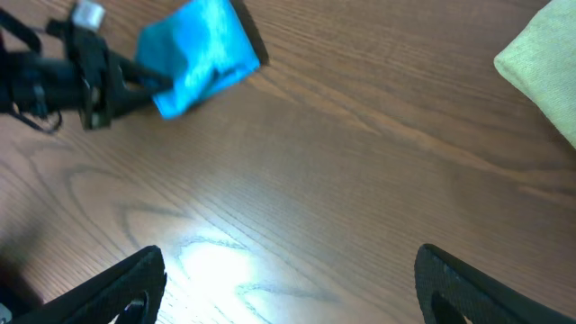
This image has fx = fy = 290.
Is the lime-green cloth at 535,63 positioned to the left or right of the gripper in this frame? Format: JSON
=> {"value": "right"}
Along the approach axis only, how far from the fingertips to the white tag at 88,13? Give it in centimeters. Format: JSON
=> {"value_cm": 29.6}
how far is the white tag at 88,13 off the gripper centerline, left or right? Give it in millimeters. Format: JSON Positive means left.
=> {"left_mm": 226}
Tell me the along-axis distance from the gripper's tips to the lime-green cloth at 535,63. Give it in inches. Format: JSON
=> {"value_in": 8.8}
